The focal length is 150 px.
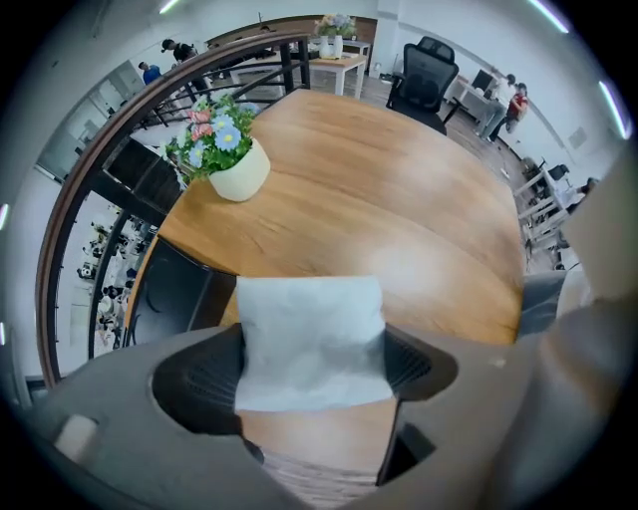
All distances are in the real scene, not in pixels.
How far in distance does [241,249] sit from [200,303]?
0.118 metres

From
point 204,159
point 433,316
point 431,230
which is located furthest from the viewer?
point 431,230

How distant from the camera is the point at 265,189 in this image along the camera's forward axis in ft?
0.961

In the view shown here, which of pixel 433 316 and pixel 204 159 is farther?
pixel 433 316

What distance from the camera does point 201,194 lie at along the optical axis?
0.962 feet

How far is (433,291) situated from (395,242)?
12.0 cm

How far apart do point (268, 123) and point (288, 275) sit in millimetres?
459

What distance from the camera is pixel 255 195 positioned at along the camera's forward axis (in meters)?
0.289

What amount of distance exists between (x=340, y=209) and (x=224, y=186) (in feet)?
0.730

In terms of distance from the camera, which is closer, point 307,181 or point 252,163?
point 252,163

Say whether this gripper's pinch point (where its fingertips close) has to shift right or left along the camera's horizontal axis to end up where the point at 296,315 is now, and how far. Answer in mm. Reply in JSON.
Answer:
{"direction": "left", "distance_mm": 19}

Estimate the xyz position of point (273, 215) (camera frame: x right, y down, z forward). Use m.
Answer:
(-0.081, -0.070, 0.276)

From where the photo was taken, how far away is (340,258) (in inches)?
10.03

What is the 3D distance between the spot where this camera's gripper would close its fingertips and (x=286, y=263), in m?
0.158

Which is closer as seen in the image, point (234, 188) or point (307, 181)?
point (234, 188)

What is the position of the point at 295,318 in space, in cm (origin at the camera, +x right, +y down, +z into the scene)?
(-1.2, 3.7, 8.0)

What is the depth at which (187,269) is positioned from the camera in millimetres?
175

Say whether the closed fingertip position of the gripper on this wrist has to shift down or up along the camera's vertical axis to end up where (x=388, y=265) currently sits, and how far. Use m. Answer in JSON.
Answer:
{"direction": "up", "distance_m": 0.030}

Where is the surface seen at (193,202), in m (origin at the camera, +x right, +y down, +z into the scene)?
(-0.288, -0.117, 0.288)

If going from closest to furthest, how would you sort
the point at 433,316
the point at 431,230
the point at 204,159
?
the point at 204,159 → the point at 433,316 → the point at 431,230

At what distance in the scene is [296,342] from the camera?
0.256 feet

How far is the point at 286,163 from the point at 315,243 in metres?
0.205

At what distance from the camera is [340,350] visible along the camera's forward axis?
7.8cm

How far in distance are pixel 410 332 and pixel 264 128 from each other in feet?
1.753

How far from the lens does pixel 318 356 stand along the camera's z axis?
7.9cm

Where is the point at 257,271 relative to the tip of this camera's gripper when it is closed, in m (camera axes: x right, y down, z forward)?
(-0.109, -0.020, 0.138)

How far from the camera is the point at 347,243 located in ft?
0.859
